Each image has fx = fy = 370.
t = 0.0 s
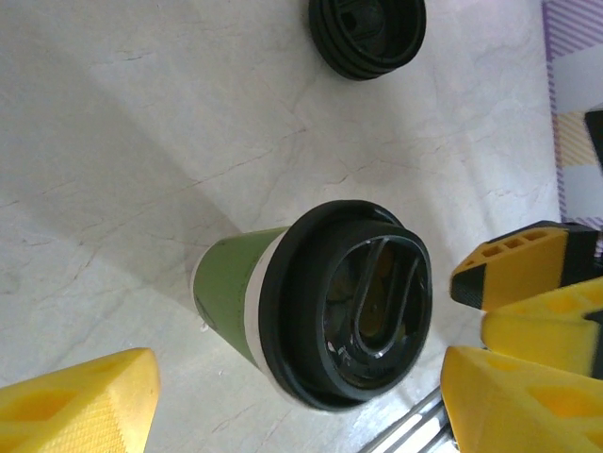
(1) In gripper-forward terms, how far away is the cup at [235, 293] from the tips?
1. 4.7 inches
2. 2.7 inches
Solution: 2. 2.7 inches
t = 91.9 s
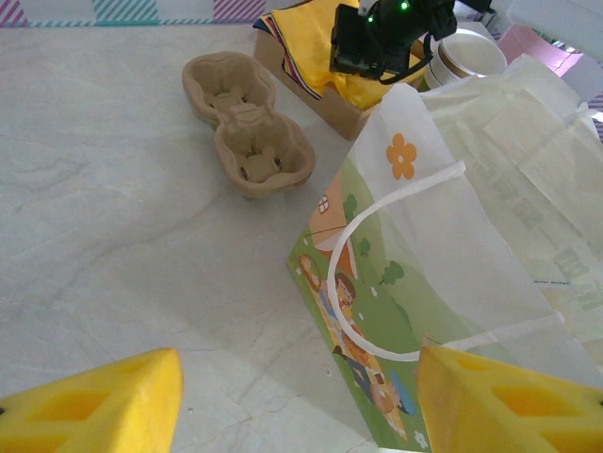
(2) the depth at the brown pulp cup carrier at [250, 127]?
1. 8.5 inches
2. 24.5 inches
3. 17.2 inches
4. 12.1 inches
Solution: 3. 17.2 inches
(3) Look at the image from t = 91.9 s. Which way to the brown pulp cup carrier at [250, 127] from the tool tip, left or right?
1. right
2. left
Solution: 2. left
